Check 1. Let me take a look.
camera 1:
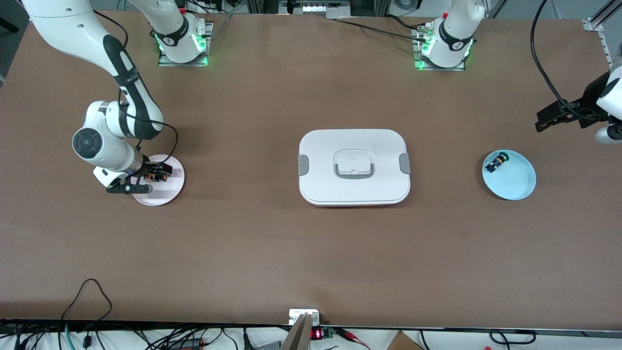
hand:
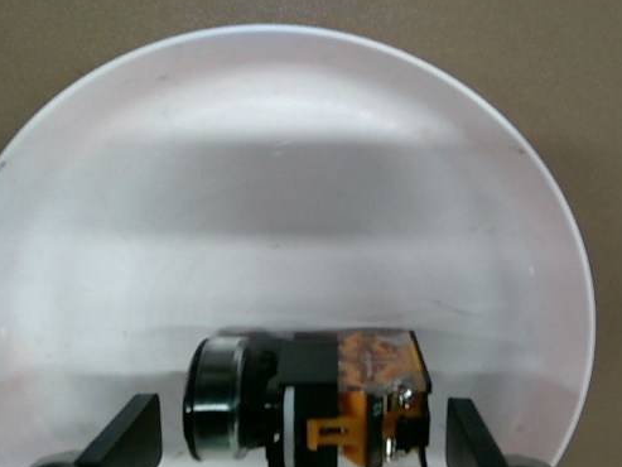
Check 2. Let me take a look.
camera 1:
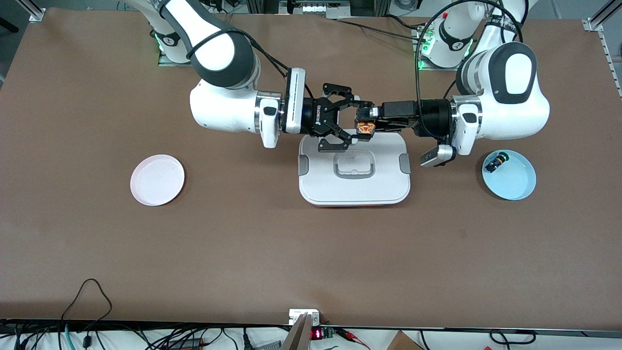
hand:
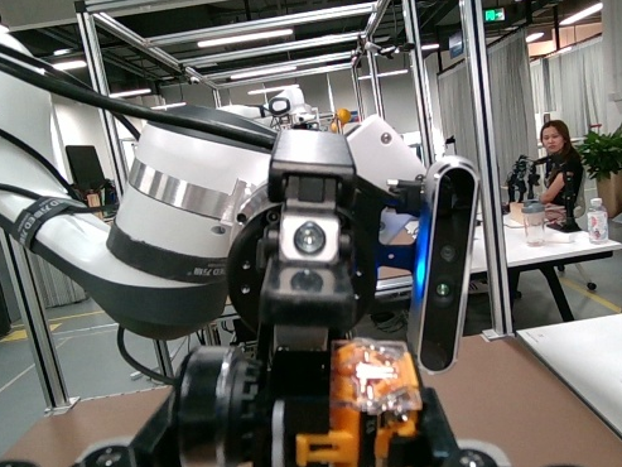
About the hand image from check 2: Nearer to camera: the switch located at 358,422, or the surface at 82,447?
The switch located at 358,422 is closest.
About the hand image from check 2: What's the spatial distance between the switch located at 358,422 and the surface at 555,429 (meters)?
approx 0.912 m
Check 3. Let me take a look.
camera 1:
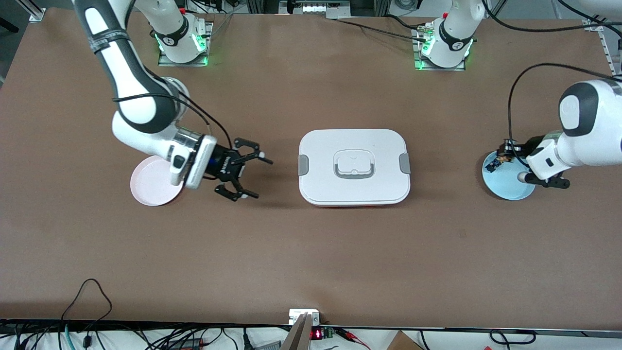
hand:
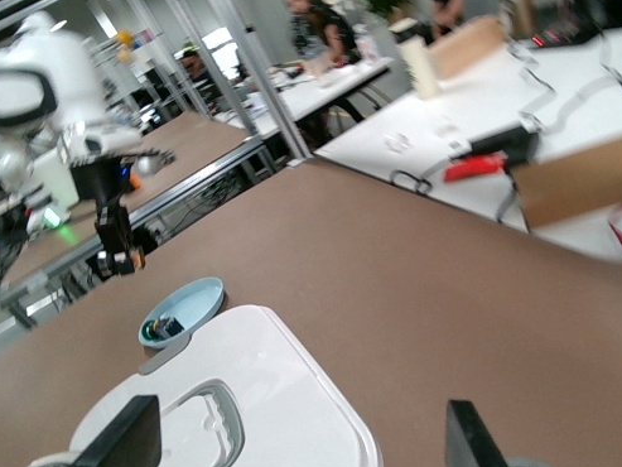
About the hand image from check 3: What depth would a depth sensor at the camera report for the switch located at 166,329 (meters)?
Somewhere near 0.919 m.
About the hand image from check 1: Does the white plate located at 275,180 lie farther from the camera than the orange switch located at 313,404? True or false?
true
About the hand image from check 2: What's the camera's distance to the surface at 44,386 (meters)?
The depth is 1.250 m.
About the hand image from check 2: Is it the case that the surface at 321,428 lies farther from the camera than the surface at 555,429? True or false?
false
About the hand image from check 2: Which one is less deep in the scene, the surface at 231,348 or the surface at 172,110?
The surface at 231,348, I think.
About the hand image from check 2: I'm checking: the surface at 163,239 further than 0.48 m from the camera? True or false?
false
